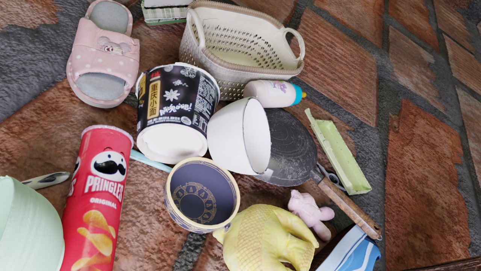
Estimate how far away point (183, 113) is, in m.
0.48
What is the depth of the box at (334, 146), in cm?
73.2
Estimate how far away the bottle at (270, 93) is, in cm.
66.2
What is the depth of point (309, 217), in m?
0.59
